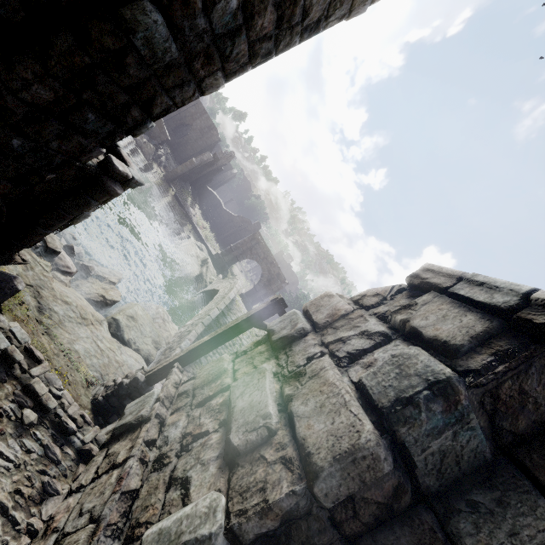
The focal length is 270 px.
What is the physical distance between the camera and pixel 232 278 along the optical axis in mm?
21469

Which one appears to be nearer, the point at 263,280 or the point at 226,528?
the point at 226,528

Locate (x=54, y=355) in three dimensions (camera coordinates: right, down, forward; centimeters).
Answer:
(-444, 169, 554)

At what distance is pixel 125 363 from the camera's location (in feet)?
27.3

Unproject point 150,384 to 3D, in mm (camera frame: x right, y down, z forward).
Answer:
(-2738, 2509, 6105)

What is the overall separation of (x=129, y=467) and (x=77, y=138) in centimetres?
349

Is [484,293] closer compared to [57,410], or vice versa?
[484,293]

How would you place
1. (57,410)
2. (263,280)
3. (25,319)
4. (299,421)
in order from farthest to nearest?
(263,280), (25,319), (57,410), (299,421)

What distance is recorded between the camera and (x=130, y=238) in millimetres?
18922

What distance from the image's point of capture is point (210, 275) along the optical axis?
2631cm

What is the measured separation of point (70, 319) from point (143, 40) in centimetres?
729

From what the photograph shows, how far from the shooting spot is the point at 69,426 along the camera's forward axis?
136 inches

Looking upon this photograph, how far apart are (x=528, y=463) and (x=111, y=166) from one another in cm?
612

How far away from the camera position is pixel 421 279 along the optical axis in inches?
119

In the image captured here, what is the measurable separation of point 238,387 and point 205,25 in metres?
3.69

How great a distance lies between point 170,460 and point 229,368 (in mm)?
1289

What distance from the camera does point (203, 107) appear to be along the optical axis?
3894 cm

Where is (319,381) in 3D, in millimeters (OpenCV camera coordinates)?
(432, 1001, 2492)

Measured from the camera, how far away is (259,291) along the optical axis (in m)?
33.0

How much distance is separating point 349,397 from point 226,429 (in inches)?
51.3

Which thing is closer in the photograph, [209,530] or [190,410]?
[209,530]

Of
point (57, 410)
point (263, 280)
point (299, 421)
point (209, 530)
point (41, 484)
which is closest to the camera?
point (209, 530)

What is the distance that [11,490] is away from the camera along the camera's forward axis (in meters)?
2.75
